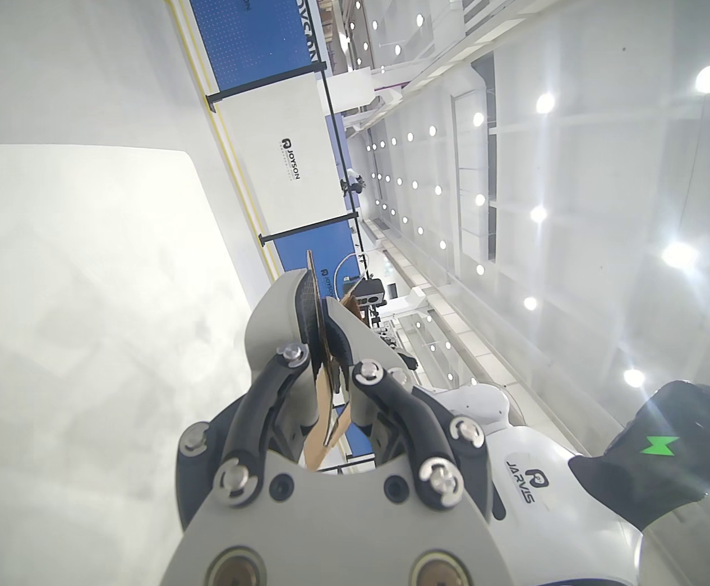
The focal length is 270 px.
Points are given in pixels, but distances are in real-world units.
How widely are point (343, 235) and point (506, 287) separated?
3976 mm

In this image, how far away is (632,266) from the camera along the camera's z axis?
3330mm

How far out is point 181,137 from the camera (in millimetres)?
1873

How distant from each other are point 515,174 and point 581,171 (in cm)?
110.9

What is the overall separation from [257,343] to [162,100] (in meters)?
2.424

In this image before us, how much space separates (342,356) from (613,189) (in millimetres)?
4752

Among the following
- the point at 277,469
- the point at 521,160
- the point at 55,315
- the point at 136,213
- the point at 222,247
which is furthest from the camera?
the point at 521,160

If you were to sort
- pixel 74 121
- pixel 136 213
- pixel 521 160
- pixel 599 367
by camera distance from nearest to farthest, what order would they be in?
pixel 136 213 → pixel 74 121 → pixel 599 367 → pixel 521 160

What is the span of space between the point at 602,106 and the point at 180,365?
4.831 m

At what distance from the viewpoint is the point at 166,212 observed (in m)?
0.445

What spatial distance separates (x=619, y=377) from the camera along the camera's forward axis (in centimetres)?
372.4

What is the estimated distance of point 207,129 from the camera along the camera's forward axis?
7.937 ft

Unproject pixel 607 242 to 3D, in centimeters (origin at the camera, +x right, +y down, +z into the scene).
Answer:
(335.7, -67.2, 354.1)

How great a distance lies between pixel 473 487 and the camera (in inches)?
2.40

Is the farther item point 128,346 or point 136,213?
point 136,213

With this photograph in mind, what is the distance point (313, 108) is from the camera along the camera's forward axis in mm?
2540

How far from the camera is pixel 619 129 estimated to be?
3037 millimetres

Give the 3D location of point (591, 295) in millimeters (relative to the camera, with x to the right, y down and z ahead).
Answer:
(3443, 30, 3906)

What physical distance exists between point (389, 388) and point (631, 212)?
467.5cm

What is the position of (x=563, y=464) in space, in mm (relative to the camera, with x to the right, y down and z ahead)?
(369, 301, 456)

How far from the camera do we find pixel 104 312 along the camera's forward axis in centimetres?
27.6

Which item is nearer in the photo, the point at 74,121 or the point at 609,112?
the point at 74,121

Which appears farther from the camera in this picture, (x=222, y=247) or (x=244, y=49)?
(x=244, y=49)
